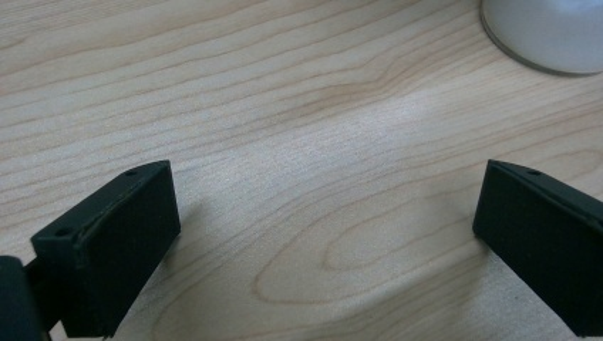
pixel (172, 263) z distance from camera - 10.2 cm.
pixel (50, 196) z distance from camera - 11.2 cm.
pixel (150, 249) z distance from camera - 7.5 cm.
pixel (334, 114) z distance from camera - 12.8 cm.
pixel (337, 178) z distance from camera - 11.6 cm.
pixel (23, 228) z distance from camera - 10.7 cm.
